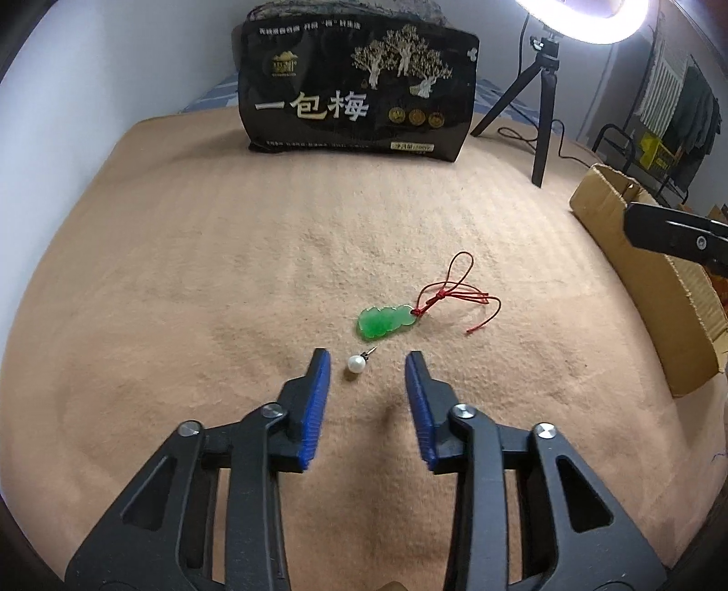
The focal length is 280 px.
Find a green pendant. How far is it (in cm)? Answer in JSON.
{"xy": [375, 321], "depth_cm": 14.9}
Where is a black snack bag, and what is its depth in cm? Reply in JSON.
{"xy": [322, 81], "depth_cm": 21.1}
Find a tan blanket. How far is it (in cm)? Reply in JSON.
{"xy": [190, 286], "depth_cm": 15.2}
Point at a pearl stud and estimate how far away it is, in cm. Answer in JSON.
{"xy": [357, 362], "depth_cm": 13.1}
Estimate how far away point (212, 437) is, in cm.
6.7
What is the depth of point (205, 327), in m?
0.14
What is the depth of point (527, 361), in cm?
14.1
